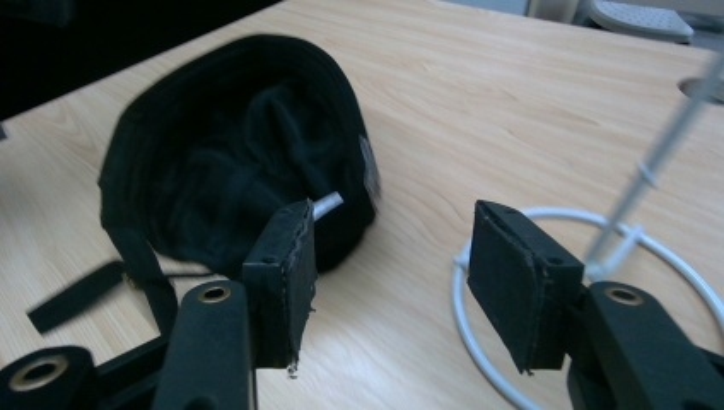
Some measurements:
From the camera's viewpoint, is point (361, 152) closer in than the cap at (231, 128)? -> yep
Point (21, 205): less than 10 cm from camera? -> nope
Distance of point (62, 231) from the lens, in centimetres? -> 27.4 cm
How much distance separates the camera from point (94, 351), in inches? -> 8.1 in
